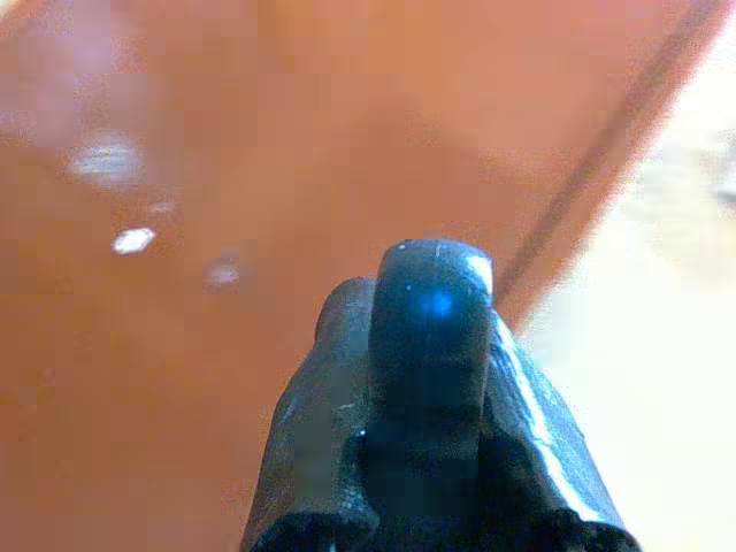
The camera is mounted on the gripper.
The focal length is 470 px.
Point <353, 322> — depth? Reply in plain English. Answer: In this image, the depth of point <353, 322> is roughly 7.1 cm.
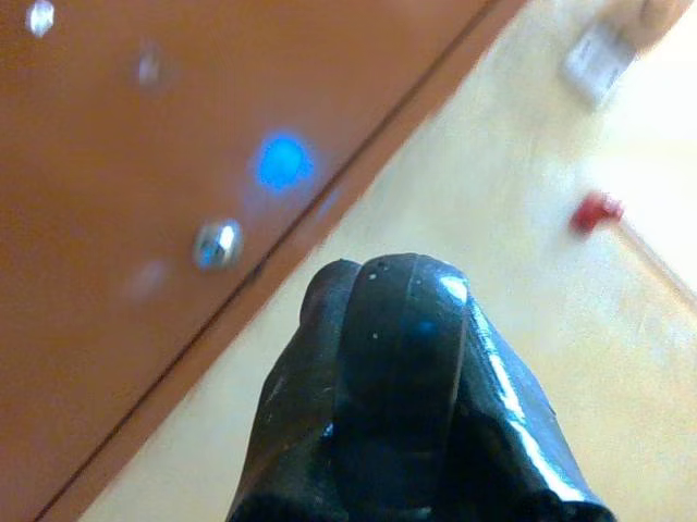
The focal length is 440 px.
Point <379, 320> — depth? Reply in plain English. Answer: In this image, the depth of point <379, 320> is roughly 6.0 cm.
